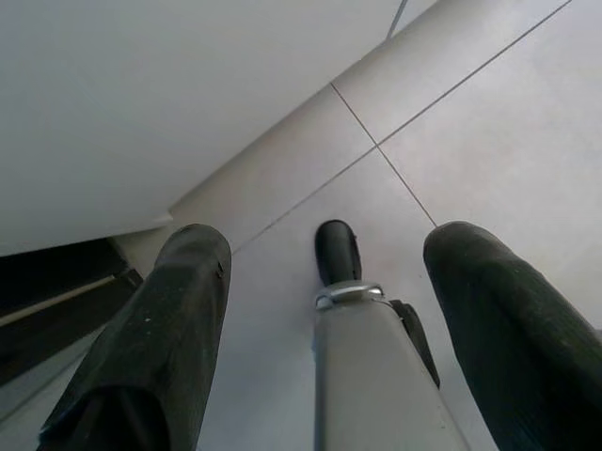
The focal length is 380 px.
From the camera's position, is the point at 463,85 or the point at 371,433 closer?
the point at 371,433

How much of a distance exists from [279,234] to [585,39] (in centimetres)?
58.3

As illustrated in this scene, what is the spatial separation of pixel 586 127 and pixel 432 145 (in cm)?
24.7

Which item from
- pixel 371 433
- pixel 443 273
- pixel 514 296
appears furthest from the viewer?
pixel 371 433

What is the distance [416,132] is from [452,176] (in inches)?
3.69

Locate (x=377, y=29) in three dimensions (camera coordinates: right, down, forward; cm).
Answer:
(9.2, -24.5, 47.8)

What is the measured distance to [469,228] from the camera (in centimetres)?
9.8

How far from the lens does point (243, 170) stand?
65.0cm

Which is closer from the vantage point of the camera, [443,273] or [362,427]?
[443,273]

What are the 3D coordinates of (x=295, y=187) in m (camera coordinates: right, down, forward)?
(-0.014, -0.063, 0.649)

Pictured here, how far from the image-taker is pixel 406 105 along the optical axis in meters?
0.631

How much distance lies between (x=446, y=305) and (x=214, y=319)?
0.056 meters

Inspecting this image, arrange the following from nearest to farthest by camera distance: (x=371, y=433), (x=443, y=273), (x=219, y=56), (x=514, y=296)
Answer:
1. (x=514, y=296)
2. (x=443, y=273)
3. (x=371, y=433)
4. (x=219, y=56)

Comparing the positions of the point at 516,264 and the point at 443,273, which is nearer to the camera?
the point at 516,264

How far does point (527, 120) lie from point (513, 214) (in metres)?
0.155

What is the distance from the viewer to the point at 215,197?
65.5cm

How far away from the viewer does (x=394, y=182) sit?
0.637 metres

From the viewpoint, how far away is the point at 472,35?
0.621m

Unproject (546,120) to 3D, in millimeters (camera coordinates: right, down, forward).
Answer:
(393, -169, 620)

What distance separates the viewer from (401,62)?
627 mm

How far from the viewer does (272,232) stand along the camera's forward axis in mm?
647

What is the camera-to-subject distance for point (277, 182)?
649 millimetres
